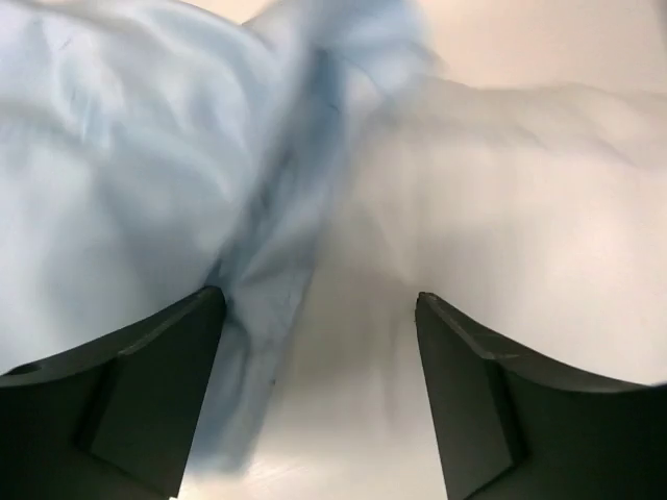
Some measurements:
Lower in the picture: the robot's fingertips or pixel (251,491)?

Pixel (251,491).

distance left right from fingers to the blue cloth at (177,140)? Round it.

Left by 6 centimeters.

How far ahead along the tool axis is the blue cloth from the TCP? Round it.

5 centimeters.

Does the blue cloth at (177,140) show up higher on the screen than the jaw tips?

Yes.

